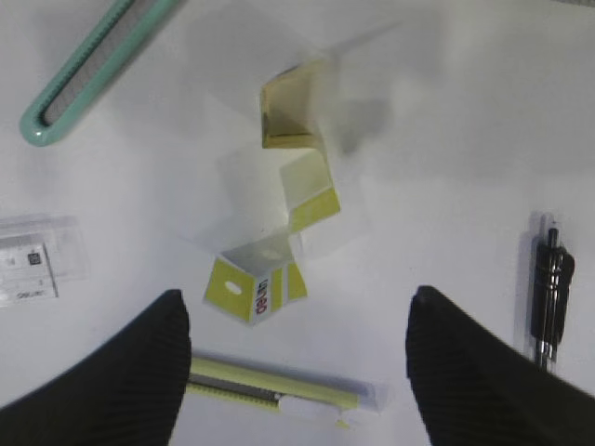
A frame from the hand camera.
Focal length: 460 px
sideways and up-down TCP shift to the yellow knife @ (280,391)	0.2 in left, then 3.7 in down.
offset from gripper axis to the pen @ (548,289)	4.4 in right, then 1.7 in down.
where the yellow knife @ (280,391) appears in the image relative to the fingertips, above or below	Below.
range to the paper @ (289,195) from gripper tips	3.3 in.
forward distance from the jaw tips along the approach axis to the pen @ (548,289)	2.6 in.
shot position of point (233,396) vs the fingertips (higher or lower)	Lower.
